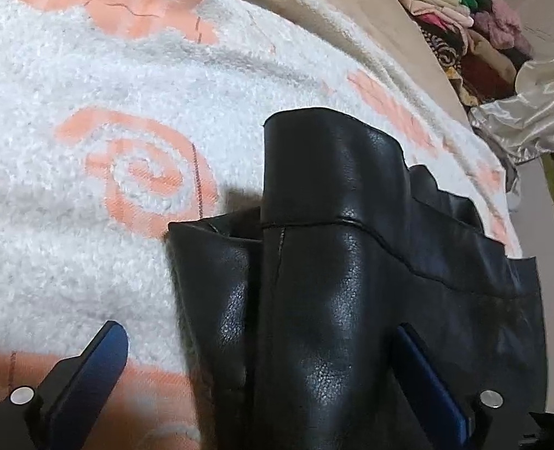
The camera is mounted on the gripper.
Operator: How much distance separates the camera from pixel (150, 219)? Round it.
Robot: 0.12 m
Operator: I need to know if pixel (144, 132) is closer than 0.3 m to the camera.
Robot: Yes
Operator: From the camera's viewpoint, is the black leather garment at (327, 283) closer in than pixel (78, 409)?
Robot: No
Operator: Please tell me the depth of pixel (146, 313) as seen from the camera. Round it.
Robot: 0.11 m
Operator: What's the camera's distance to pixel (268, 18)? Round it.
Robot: 0.26 m
